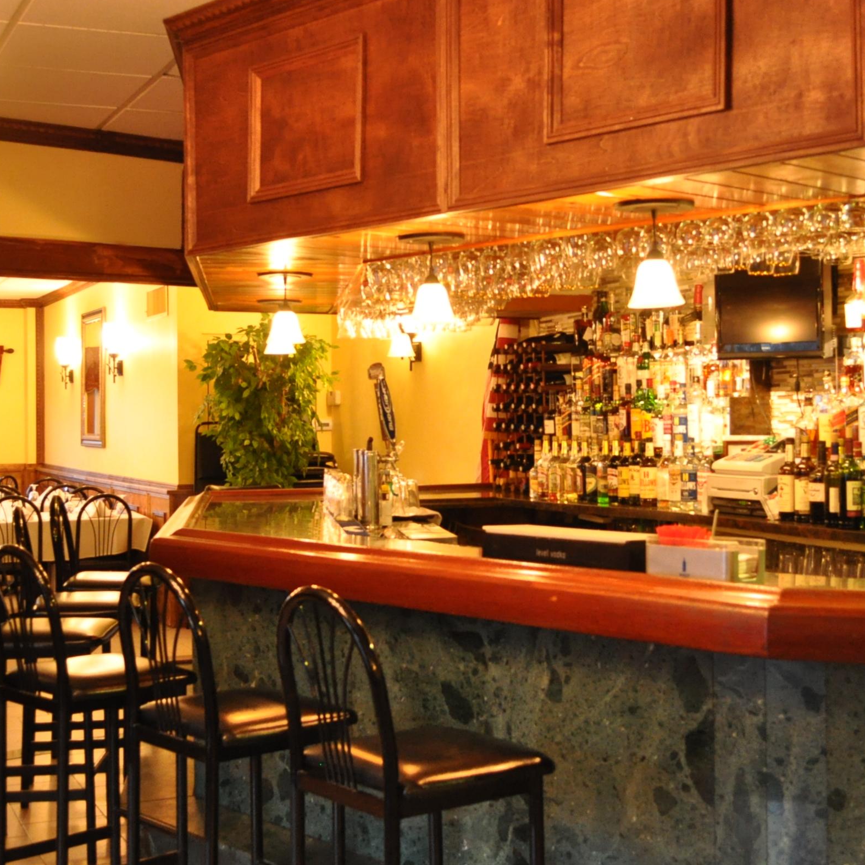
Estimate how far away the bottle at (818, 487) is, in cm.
520.7
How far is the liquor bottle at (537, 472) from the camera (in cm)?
683.0
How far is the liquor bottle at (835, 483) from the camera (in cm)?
519.1
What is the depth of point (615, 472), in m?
6.36
